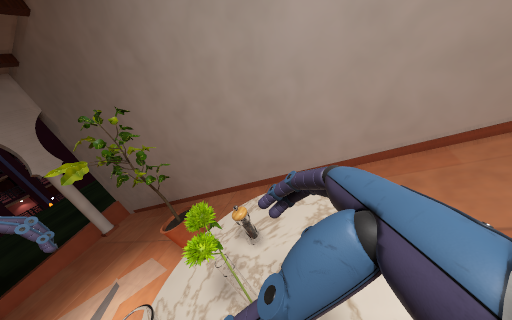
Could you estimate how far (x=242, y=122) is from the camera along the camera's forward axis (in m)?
2.207

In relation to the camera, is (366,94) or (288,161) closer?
(366,94)

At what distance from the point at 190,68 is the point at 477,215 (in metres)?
2.643

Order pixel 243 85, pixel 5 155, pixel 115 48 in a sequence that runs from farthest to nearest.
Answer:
pixel 5 155, pixel 115 48, pixel 243 85

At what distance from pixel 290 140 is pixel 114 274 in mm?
2932

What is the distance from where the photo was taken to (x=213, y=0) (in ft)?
5.476

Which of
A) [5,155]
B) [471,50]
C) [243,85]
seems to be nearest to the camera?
[471,50]

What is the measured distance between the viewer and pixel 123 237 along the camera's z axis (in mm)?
3563

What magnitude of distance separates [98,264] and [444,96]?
4909 millimetres

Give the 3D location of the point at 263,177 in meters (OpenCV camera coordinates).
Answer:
(0.104, 0.242, 2.528)

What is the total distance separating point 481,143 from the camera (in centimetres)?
142.5

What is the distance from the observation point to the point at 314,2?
142.5 cm

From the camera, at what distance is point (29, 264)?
4.536m

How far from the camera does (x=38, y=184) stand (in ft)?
89.066

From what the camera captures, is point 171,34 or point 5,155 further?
point 5,155

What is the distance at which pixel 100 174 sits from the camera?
4.348m

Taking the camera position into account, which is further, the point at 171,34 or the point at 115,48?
the point at 115,48

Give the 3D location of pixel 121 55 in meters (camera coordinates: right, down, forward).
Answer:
(-1.737, -1.350, 2.359)

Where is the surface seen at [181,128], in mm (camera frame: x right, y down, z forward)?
(-1071, -453, 2625)

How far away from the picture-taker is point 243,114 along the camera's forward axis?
84.53 inches

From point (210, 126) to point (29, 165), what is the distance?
3924 millimetres

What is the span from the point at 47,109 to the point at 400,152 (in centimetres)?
603.5

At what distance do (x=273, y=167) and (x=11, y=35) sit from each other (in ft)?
15.213
